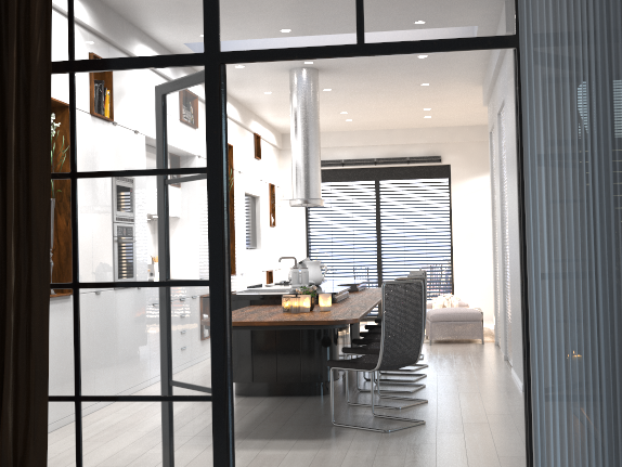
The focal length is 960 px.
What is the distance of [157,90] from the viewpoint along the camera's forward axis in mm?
4407

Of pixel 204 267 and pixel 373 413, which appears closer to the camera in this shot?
pixel 204 267

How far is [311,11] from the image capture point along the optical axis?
4320 millimetres

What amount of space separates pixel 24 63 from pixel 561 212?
7.80ft

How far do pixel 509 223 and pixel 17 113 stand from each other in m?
6.01

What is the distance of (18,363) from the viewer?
13.5 feet

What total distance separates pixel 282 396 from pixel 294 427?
58.7 inches

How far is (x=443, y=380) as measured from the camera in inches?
354

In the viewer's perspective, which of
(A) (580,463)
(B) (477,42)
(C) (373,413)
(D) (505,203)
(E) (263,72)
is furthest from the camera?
(E) (263,72)

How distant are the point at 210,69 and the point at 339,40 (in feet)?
1.97

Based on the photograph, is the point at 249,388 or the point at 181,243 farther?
the point at 249,388

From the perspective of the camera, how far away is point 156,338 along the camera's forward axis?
14.4 feet

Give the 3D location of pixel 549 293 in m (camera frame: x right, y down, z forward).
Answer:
(0.97, 0.24, 3.92)

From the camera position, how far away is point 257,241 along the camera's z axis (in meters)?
15.1

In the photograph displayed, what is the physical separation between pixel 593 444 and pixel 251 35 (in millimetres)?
2285

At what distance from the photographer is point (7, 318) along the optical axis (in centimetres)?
408

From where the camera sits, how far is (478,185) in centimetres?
1659

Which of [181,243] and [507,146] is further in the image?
[507,146]

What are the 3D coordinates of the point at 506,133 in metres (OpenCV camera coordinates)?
(1.89, -0.96, 9.32)

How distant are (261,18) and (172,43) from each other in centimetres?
43

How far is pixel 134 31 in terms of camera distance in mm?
4428

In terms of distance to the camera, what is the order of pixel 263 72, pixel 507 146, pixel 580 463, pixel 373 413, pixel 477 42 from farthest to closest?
pixel 263 72 → pixel 507 146 → pixel 373 413 → pixel 477 42 → pixel 580 463

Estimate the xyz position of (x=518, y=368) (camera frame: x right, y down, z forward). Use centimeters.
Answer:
(187, 122, 870)
